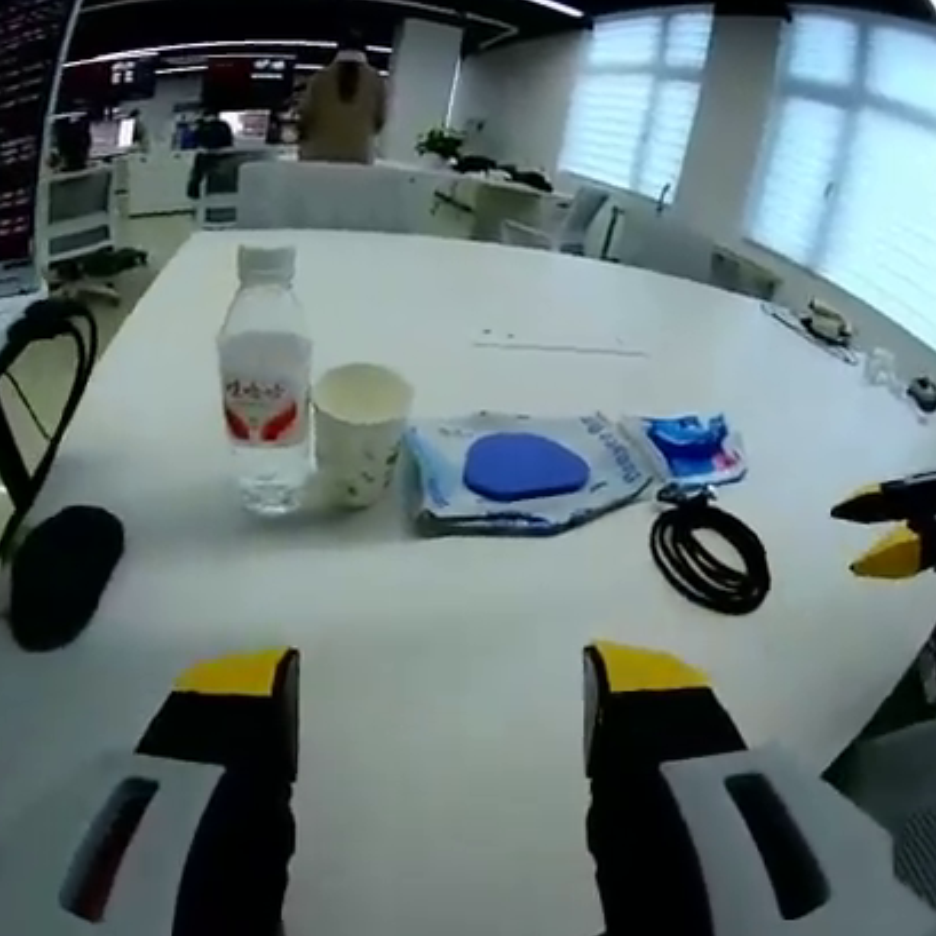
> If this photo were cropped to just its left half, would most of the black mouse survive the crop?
Yes
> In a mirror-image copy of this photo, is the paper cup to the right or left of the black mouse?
Left
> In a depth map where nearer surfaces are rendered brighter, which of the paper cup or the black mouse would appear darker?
The paper cup
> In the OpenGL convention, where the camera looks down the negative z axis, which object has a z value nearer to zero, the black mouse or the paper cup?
The black mouse
